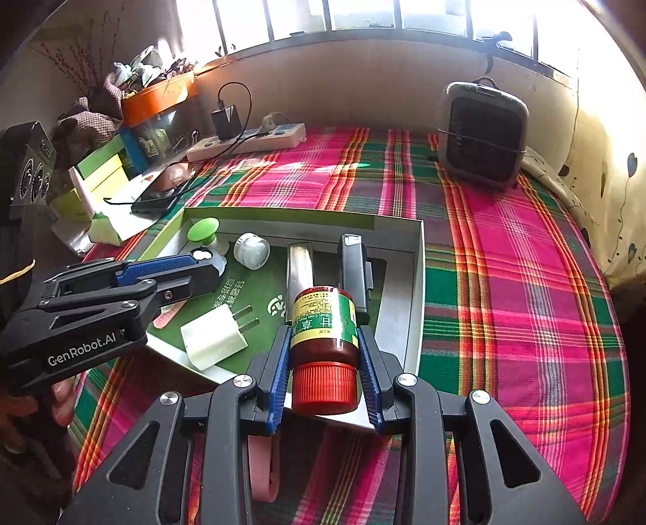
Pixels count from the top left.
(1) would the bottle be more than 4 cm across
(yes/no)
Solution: no
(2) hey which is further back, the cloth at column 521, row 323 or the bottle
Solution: the cloth
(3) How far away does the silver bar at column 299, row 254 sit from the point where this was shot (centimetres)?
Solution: 20.0 cm
